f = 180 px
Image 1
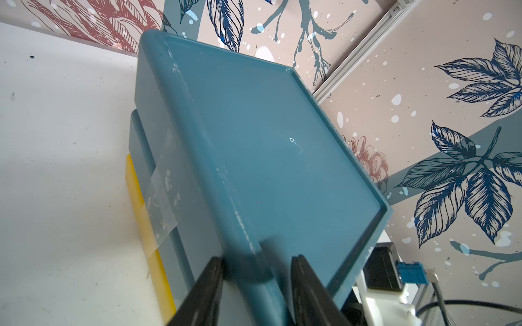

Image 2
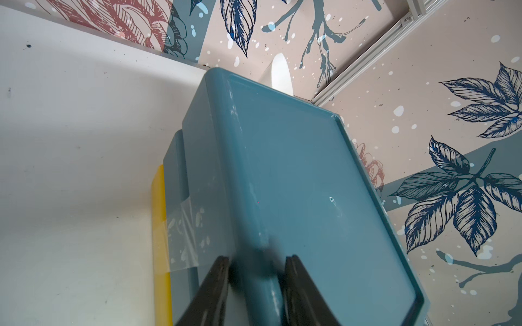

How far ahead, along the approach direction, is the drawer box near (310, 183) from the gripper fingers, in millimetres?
67 mm
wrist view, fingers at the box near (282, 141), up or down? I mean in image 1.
up
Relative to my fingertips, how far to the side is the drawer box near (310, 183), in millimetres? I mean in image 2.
right: 45 mm
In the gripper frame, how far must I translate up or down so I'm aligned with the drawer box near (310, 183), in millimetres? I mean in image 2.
up: 1 mm
